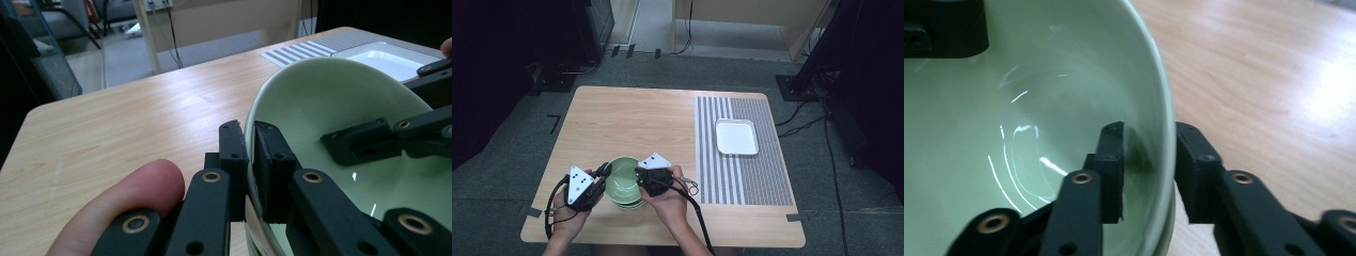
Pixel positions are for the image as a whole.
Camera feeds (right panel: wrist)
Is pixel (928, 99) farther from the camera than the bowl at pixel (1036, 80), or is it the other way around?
The bowl at pixel (1036, 80) is the farther one.
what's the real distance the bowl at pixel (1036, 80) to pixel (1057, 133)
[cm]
Estimated: 3.8 centimeters.
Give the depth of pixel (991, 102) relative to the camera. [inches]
Pixel (991, 102) sits about 5.9 inches away.
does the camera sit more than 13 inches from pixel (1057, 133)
no
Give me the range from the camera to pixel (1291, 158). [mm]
I'd estimate 204 millimeters.
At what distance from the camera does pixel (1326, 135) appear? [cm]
I'd say 21.7 centimeters.
